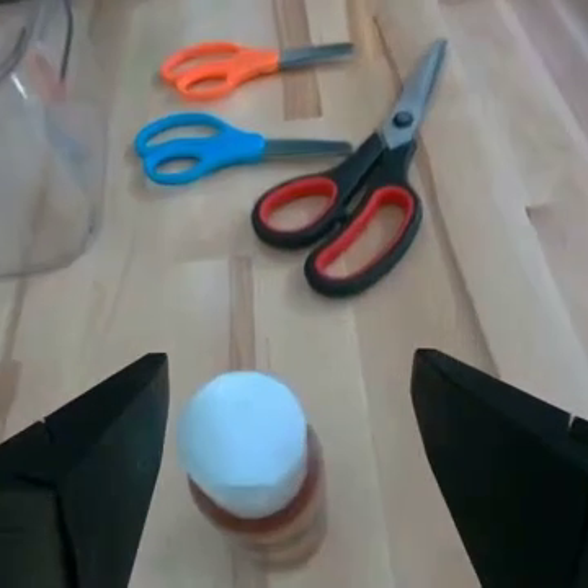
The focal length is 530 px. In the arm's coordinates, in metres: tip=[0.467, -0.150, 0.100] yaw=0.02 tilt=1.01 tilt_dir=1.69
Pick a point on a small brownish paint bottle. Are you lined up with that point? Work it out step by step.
Small brownish paint bottle: pixel (242, 449)
Spot straight below the gripper: (306, 393)
Offset right in the picture ~ -0.013 m
Offset up in the picture ~ -0.011 m
Picture right, in the arm's axes = (cos(yaw), sin(yaw)) = (cos(0.02), sin(0.02)) = (1.000, 0.020)
Picture up, in the arm's axes = (-sin(yaw), cos(yaw)) = (-0.020, 1.000)
Move = offset right * picture right + offset up * picture up = -0.013 * (1.000, 0.020) + (-0.011) * (-0.020, 1.000) = (-0.013, -0.011) m
New position = tip + move = (0.467, -0.150) + (-0.013, -0.011) = (0.454, -0.161) m
Length of the move = sqrt((-0.013)**2 + (-0.011)**2) = 0.017 m
Lined up (within 0.02 m)? 0.017 < 0.02, so yes
